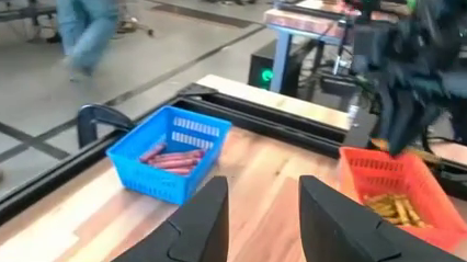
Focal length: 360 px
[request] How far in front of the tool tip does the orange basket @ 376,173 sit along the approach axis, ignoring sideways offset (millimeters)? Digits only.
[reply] 349
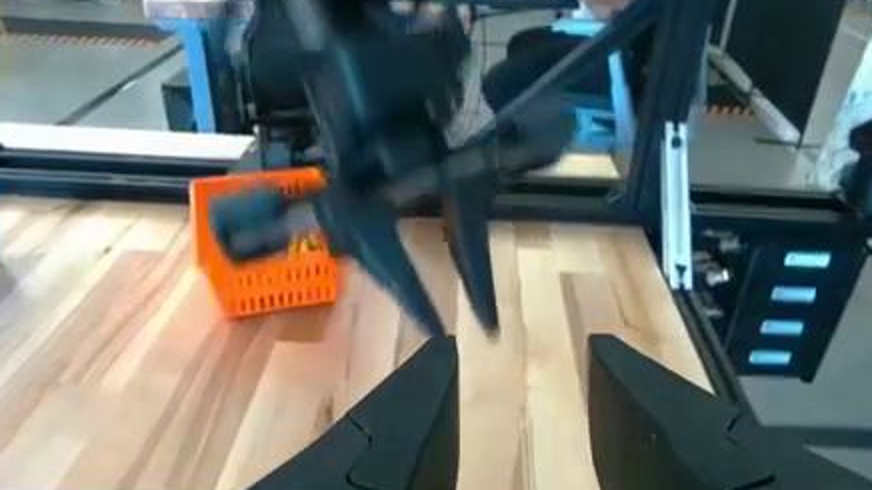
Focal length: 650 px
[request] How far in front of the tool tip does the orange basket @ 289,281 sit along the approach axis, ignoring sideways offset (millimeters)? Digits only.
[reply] 361
